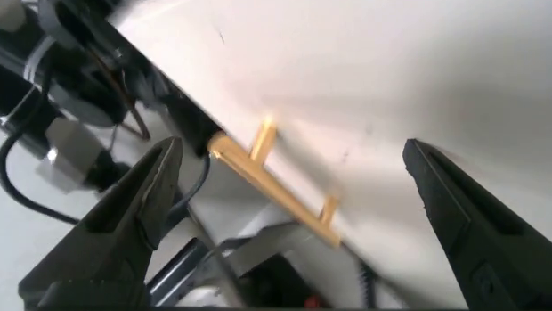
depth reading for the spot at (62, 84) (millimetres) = 278
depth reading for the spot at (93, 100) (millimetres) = 287
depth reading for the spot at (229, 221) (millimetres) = 950
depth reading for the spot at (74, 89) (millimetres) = 282
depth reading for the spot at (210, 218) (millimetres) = 899
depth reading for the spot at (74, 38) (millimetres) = 225
